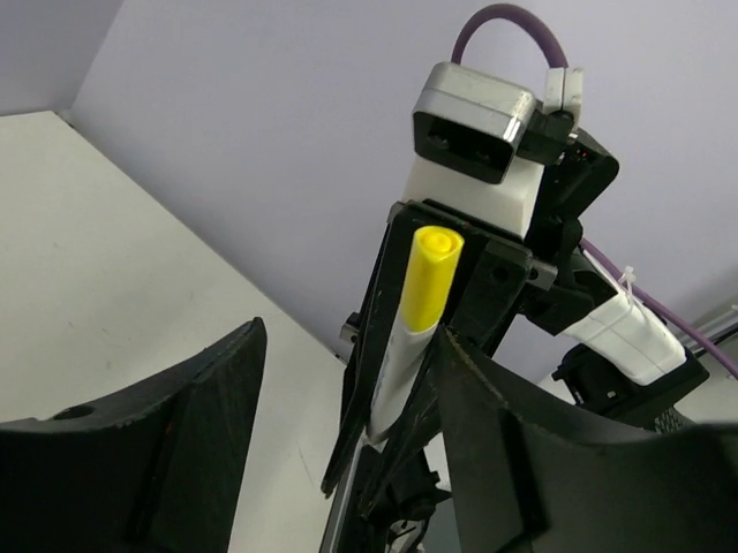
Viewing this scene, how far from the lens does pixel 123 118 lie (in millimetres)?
752

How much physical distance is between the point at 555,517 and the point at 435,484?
54.6 cm

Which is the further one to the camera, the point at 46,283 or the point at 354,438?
the point at 46,283

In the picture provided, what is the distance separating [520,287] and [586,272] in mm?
146

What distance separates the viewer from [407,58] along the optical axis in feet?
2.128

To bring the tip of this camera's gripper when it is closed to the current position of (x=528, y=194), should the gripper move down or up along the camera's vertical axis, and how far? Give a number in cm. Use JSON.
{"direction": "up", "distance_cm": 5.5}

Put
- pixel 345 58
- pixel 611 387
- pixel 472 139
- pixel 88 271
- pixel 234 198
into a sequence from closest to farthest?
pixel 472 139 → pixel 611 387 → pixel 88 271 → pixel 345 58 → pixel 234 198

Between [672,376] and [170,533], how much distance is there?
1.593 ft

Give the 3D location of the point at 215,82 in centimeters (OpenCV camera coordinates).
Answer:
(-23.9, -31.0, 70.5)

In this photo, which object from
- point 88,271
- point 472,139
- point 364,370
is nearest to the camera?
point 472,139

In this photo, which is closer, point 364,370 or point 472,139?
point 472,139

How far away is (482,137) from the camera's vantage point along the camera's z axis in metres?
0.166

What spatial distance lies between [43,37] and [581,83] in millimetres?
717

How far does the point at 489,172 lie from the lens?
0.187 meters

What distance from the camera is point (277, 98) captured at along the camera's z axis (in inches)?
27.58

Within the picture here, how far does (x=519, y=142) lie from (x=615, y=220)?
634 millimetres

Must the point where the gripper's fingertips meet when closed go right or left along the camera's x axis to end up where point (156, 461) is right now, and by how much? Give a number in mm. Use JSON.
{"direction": "left", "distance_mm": 29}

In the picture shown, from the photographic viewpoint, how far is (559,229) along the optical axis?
0.283m

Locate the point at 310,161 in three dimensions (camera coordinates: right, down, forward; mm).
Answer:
(-92, -192, 736)

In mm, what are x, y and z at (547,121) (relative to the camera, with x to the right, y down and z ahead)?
(69, -61, 173)

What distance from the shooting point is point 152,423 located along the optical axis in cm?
7.3

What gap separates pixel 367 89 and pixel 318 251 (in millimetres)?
283

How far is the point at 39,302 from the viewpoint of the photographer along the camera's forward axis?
0.508 m

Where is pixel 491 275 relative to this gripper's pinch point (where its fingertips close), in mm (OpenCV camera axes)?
(57, -19, 37)

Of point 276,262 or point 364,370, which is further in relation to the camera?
point 276,262

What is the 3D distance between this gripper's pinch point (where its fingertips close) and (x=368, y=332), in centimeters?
4.9

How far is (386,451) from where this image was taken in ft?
0.603
